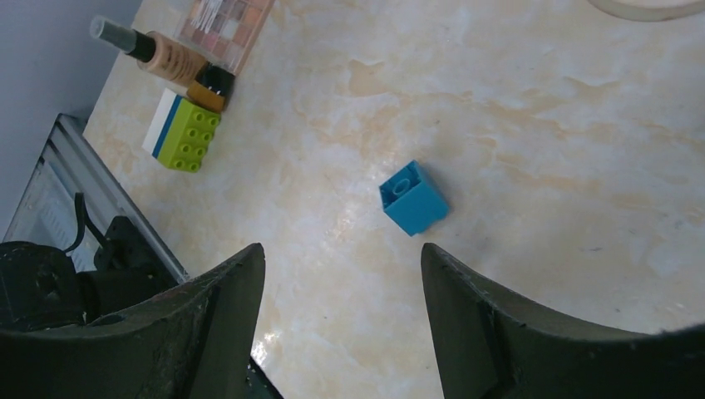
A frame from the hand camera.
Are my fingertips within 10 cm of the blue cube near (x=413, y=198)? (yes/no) yes
